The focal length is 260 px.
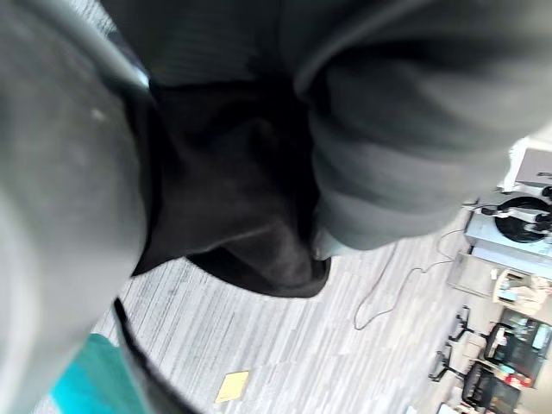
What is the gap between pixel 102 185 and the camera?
4.47 inches

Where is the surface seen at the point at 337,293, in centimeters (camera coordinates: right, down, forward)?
(26.7, 38.5, 127.8)

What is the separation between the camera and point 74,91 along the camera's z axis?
101 millimetres

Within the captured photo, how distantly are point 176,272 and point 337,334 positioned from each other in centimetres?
98.6

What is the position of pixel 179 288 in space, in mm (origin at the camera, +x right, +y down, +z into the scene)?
(-299, 212, 754)

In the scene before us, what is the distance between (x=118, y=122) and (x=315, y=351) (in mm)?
1375

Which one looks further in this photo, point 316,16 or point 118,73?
point 118,73

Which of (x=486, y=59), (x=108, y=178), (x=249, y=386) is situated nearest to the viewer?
(x=486, y=59)

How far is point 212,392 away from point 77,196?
3.381ft

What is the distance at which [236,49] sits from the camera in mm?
79

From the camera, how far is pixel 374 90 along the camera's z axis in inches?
2.50

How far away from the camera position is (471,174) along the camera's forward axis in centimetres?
7.2

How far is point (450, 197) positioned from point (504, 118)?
2.4cm

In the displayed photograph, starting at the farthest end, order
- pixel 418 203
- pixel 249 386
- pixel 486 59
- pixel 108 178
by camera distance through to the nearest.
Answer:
pixel 249 386
pixel 108 178
pixel 418 203
pixel 486 59

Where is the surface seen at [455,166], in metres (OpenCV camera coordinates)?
(0.046, -0.013, 0.070)

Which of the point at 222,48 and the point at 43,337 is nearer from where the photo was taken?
the point at 222,48

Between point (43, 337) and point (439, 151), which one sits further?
point (43, 337)

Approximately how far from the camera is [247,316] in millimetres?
933

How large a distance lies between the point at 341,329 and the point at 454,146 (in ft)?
4.867

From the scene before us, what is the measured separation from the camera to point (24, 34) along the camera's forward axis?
92 millimetres

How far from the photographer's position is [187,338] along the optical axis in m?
0.806

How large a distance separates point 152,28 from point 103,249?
0.309ft

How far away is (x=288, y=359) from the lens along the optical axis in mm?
1140
